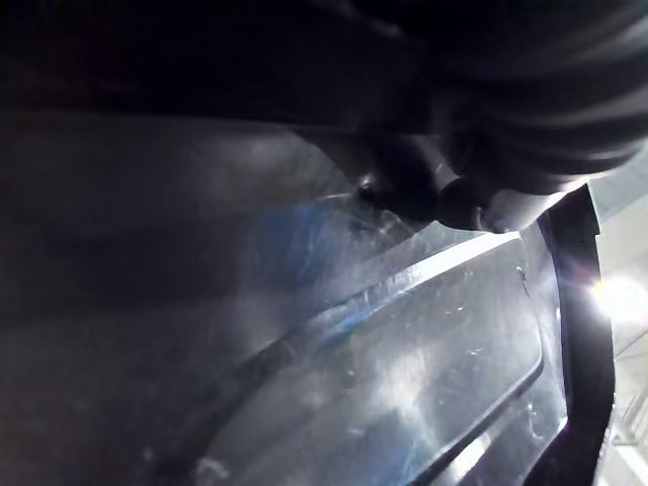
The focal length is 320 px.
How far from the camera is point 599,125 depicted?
0.06 meters

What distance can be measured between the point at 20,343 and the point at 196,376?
37 millimetres

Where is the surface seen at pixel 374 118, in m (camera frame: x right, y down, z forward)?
(0.014, -0.044, 0.097)

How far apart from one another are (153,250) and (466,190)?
0.09 m

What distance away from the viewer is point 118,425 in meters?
0.08

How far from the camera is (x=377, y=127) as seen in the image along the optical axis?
0.324 ft

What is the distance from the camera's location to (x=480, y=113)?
7.4 cm

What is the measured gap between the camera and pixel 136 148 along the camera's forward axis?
0.08 m

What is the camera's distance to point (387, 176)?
4.44 inches

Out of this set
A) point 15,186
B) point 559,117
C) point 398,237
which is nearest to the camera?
point 559,117

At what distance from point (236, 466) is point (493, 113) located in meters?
0.13

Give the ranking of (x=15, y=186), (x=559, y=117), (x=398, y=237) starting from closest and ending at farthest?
(x=559, y=117) → (x=15, y=186) → (x=398, y=237)

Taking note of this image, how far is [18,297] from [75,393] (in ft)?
0.08

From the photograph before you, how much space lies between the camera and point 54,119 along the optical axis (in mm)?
94

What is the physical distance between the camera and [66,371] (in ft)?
0.22

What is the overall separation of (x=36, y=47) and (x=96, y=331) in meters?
0.08

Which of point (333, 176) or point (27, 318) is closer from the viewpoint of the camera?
point (27, 318)

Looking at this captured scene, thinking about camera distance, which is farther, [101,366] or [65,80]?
[65,80]

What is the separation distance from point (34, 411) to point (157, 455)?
3.4cm

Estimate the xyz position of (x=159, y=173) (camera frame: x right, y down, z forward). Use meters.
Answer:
(-0.042, -0.022, 0.078)

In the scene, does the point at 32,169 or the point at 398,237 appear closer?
the point at 32,169

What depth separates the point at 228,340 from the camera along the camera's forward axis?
0.10m

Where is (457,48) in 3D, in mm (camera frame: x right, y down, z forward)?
(26, -43, 64)
